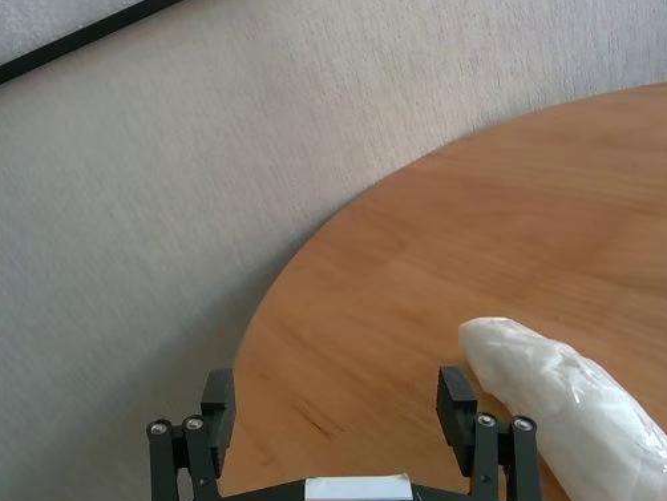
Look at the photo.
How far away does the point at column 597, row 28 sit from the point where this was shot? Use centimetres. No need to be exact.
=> It's about 60 centimetres away.
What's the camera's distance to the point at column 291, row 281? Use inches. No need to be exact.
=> Roughly 18 inches.
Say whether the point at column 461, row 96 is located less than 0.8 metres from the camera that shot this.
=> yes
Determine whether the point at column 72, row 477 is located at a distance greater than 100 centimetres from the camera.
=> no
